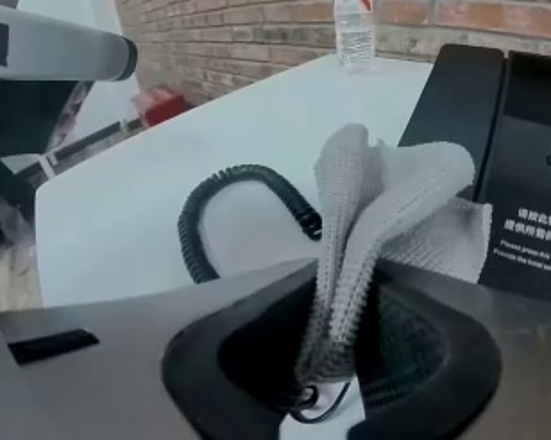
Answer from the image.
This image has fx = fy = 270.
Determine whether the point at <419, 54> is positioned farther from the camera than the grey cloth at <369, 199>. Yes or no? Yes
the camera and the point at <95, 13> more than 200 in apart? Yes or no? No
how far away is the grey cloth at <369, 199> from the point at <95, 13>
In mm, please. Best guess: 2770 mm.
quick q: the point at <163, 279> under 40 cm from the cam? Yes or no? Yes
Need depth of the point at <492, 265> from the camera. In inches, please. Around 4.2 in.
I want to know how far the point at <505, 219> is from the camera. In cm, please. The depth is 9.5 cm.
